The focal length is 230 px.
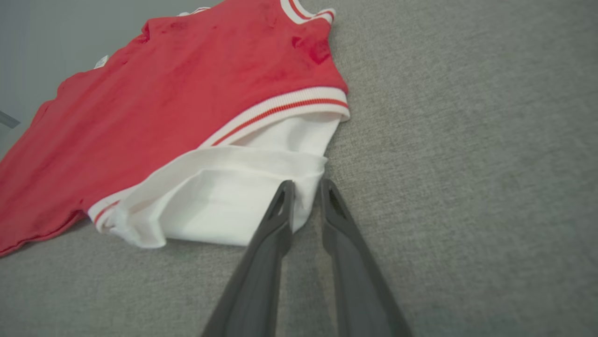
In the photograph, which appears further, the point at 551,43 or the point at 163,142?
the point at 163,142

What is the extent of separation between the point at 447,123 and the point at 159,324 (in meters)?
0.154

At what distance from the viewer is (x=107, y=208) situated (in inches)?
4.40

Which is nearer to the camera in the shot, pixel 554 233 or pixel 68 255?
pixel 554 233

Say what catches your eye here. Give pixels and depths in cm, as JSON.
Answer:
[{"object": "T-shirt", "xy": [187, 84], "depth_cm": 17.2}]

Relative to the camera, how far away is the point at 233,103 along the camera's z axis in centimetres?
12.9

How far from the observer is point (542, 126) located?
0.280ft

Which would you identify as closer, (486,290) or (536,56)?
(486,290)

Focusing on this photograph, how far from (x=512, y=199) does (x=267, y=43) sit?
153 millimetres

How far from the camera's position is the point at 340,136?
111 mm

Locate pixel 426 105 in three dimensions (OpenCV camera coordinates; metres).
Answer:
(0.059, -0.028, 0.105)

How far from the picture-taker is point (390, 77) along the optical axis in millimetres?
119

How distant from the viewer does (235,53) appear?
0.163 meters

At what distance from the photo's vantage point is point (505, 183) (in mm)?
81

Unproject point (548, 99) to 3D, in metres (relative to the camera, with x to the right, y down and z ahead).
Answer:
(0.102, -0.027, 0.089)

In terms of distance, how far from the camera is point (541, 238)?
0.232ft

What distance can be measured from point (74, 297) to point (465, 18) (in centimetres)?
26.6

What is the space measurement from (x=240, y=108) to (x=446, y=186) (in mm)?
99
